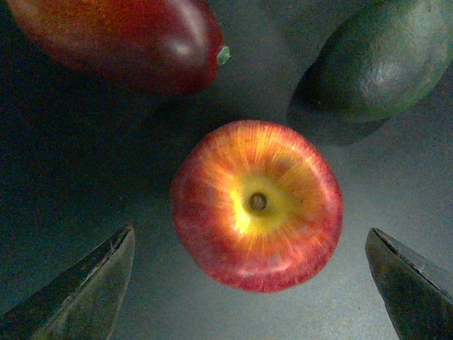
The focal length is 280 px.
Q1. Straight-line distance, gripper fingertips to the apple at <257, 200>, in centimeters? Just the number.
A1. 1.7

